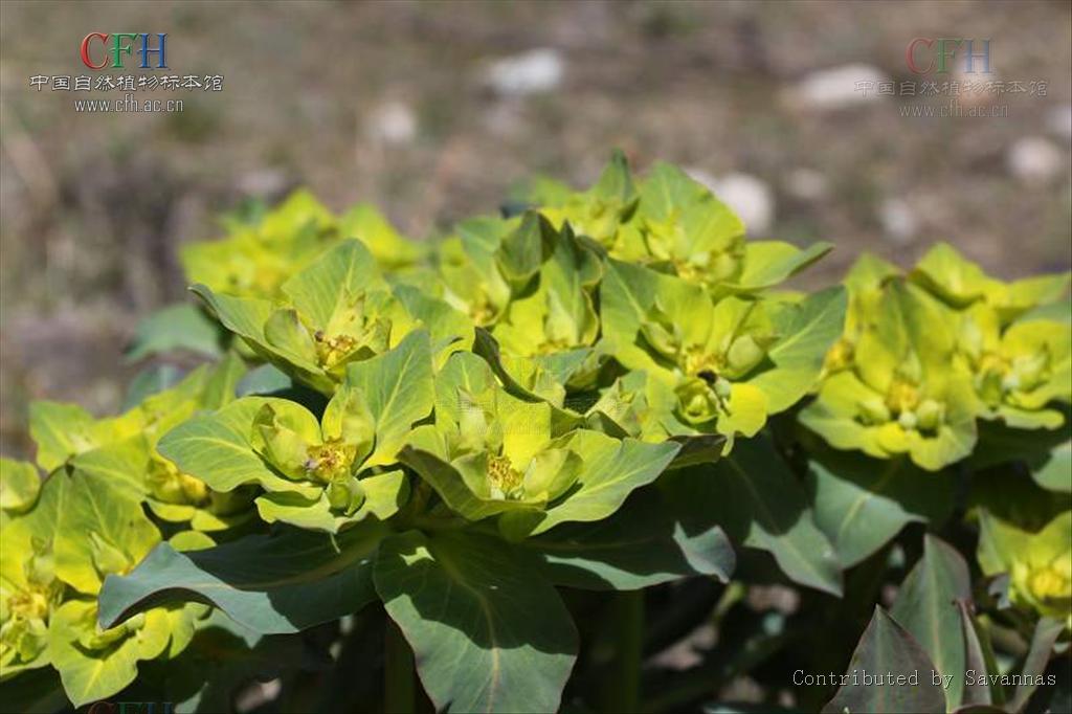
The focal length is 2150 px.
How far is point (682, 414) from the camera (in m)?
0.450
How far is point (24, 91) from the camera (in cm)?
95.3
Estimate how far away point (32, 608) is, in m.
0.447
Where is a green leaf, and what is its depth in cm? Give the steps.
Location: (257, 579)
Edge pixels: (102, 592), (370, 569)
Size in pixels = sqrt((370 - 102)^2 + (592 - 569)^2) = 269 px
Real size: about 5.4 cm
Depth = focal length * real size / size in pixels = 2150 * 5.4 / 269 = 43.2 cm
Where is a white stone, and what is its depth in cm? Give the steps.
Location: (838, 87)
Edge pixels: (789, 96), (889, 77)
Size in pixels = sqrt((889 - 789)^2 + (96 - 77)^2) = 102 px
Real size: about 4.5 cm
Depth = focal length * real size / size in pixels = 2150 * 4.5 / 102 = 94.9 cm
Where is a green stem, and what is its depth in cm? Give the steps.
Location: (625, 653)
Edge pixels: (620, 711), (630, 590)
Size in pixels = sqrt((630 - 620)^2 + (711 - 590)^2) = 121 px
Real size: about 2.7 cm
Depth = focal length * real size / size in pixels = 2150 * 2.7 / 121 = 48.0 cm
